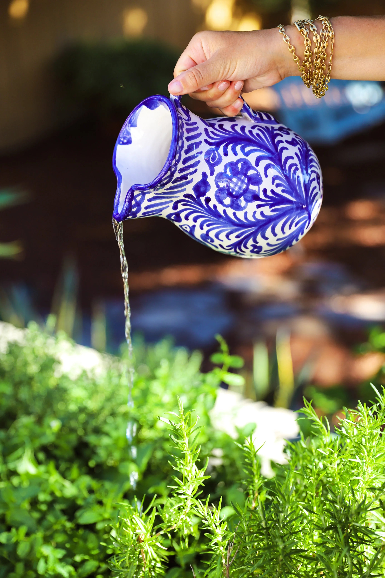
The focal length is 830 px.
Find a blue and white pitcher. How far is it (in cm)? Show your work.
Location: (217, 177)
Edges: (114, 147), (319, 206)
Apparent size = √((319 − 114)² + (206 − 147)²) = 213 px
True size ≈ 18.9 cm
Depth = focal length × true size / apparent size = 830 × 18.9 / 213 = 73.6 cm
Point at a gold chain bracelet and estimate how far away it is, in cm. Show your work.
Location: (318, 53)
Edges: (309, 19), (319, 98)
Apparent size = √((319 − 309)² + (98 − 19)²) = 80 px
True size ≈ 7.6 cm
Depth = focal length × true size / apparent size = 830 × 7.6 / 80 = 78.8 cm
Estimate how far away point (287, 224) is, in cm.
75.3
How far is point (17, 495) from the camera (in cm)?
81.0
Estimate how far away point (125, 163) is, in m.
0.718
